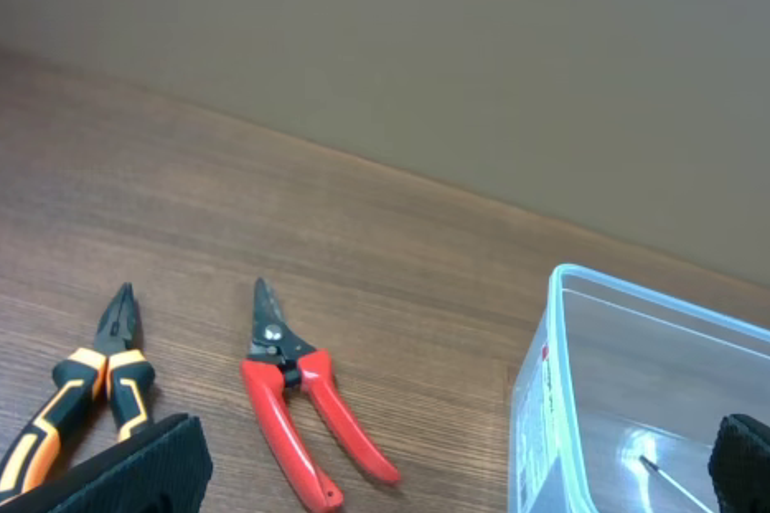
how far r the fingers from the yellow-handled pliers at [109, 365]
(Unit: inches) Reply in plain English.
From the end effector fingertips to the yellow-handled pliers at [109, 365] it is 9.5 inches.
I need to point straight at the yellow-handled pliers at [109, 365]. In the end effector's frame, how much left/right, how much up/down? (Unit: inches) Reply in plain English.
In gripper coordinates, pointing the fingers straight at the yellow-handled pliers at [109, 365] calls for a shift of 6.9 inches to the left and 3.7 inches down.
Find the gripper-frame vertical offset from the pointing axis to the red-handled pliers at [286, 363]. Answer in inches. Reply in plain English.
In the gripper's frame, the vertical correction needed to align with the red-handled pliers at [286, 363] is 4.8 inches down.
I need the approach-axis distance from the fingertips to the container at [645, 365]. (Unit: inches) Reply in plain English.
The approach depth from the fingertips to the container at [645, 365] is about 8.3 inches.
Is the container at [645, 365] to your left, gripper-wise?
No
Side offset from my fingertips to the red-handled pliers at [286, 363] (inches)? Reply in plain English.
Centering the tool tip on the red-handled pliers at [286, 363] calls for a sideways translation of 4.0 inches to the left.
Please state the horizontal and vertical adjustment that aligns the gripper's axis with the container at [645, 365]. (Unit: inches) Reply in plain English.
To center the container at [645, 365] on the tool axis, the gripper moves 4.7 inches to the right and 5.8 inches down.
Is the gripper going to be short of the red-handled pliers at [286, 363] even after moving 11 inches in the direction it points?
No
